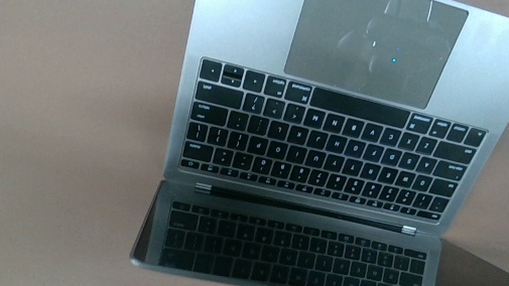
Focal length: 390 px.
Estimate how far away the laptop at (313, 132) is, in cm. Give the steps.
True size ≈ 29.9 cm
Opposite edges: (176, 99), (479, 172)
Apparent size = sqrt((479 - 176)^2 + (172 - 99)^2) = 312 px
Depth = focal length * true size / apparent size = 390 * 29.9 / 312 = 37.4 cm
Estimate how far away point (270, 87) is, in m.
0.33
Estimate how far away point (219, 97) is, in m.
0.34
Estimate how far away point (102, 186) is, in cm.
37.7
